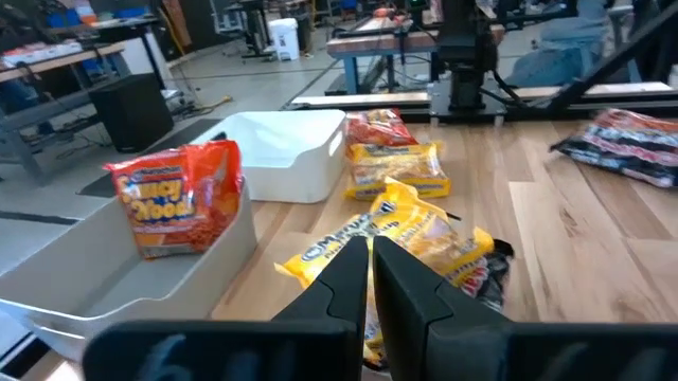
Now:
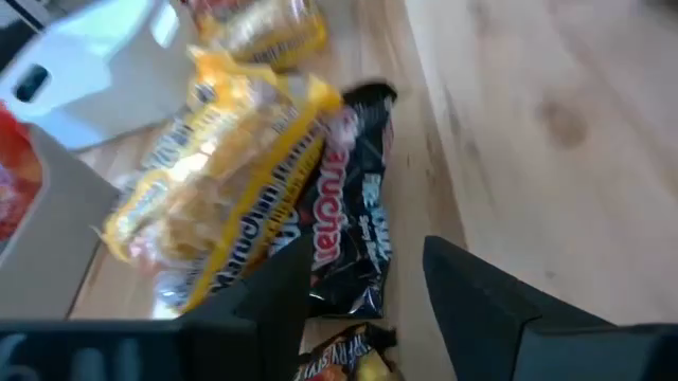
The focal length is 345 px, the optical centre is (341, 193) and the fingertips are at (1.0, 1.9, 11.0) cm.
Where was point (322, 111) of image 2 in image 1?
[486, 251]
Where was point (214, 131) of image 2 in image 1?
[402, 234]
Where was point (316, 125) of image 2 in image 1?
[479, 257]
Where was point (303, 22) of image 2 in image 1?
[437, 177]
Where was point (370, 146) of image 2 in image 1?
[496, 282]
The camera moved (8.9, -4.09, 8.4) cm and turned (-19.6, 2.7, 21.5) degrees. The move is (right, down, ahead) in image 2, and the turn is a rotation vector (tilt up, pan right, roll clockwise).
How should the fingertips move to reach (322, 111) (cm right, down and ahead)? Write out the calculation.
In image 1: (486, 251)
Lens distortion: small
Corrected for the turn = (486, 251) rotated by (19.6, -2.7, -21.5) degrees = (460, 79)
Parallax in x = 460 - 322 = 138 px
Pixels from centre = 460 - 341 = 119 px
Depth = (focal length · move right - pixels from centre · move ahead) / parallax = (345 · 8.9 - 119 · 8.4) / 138 = (3070.5 - 999.6) / 138 = 2070.9 / 138 = 15.0 cm
Right of the camera = (x - centre x) · depth / focal length = (322 - 341) · 15.0 / 345 = -0.8 cm
Down from the camera = (y - centre y) · depth / focal length = (111 - 193) · 15.0 / 345 = -3.6 cm
Offset = (right, down, depth) - fingertips = (-0.8, -3.6, 15.0) - (1.0, 1.9, 11.0) = (-1.8, -5.5, 4.0) cm
Between the fingers? no
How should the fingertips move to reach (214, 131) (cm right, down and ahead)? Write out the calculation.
In image 1: (402, 234)
Lens distortion: small
Corrected for the turn = (402, 234) rotated by (19.6, -2.7, -21.5) degrees = (376, 94)
Parallax in x = 376 - 214 = 162 px
Pixels from centre = 376 - 341 = 35 px
Depth = (focal length · move right - pixels from centre · move ahead) / parallax = (345 · 8.9 - 35 · 8.4) / 162 = (3070.5 - 294) / 162 = 2776.5 / 162 = 17.1 cm
Right of the camera = (x - centre x) · depth / focal length = (214 - 341) · 17.1 / 345 = -6.3 cm
Down from the camera = (y - centre y) · depth / focal length = (131 - 193) · 17.1 / 345 = -3.1 cm
Offset = (right, down, depth) - fingertips = (-6.3, -3.1, 17.1) - (1.0, 1.9, 11.0) = (-7.3, -5.0, 6.1) cm
Between the fingers? no
